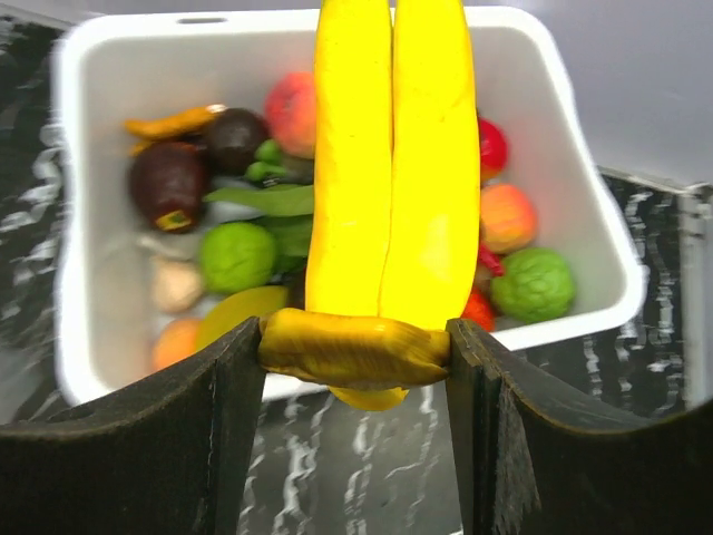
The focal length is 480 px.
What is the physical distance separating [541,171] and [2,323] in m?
0.516

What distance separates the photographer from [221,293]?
1.414 ft

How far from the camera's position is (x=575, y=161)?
1.367 feet

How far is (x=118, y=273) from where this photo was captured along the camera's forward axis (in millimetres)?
386

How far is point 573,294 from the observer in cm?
41.7

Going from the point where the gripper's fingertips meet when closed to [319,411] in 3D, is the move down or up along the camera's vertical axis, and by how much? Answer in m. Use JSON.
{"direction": "down", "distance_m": 0.116}

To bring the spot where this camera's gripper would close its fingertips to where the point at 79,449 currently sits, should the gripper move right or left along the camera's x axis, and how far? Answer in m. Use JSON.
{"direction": "left", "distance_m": 0.029}

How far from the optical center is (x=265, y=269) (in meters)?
0.435

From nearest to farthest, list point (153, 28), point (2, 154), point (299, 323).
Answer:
point (299, 323) < point (153, 28) < point (2, 154)

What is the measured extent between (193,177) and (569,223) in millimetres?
336

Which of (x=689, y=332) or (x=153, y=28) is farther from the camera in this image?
(x=689, y=332)

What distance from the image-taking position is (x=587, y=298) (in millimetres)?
405

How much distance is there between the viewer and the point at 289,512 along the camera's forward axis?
1.377 ft

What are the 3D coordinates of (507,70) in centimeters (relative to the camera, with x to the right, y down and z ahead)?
(15.0, -19.5, 47.1)

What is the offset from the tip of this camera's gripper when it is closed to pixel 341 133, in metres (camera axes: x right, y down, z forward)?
(-0.005, -0.066, 0.021)

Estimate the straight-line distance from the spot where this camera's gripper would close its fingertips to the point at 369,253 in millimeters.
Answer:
25

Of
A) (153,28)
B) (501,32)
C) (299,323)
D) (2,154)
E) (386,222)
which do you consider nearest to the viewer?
(299,323)

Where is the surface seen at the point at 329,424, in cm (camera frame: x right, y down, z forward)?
(-2.5, 14.5, 44.8)

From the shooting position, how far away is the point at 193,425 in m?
0.083

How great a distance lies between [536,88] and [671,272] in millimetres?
283

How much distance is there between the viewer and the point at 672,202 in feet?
1.905

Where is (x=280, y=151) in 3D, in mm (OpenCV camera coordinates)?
(-70, -108, 453)

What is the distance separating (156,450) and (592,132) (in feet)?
1.990

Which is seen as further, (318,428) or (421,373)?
(318,428)

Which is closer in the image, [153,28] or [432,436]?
[153,28]

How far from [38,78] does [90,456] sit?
61.4 cm

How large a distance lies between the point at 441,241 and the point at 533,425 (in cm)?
9.4
